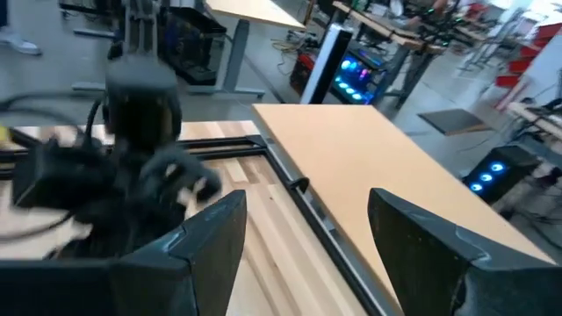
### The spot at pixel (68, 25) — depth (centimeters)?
282.8

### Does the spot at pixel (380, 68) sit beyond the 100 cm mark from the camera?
yep

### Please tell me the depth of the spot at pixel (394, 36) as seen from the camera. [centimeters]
273.3

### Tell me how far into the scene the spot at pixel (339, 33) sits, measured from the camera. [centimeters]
219.3

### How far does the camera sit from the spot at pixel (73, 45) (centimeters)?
256.2

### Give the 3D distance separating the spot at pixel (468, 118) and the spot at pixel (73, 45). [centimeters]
488.1

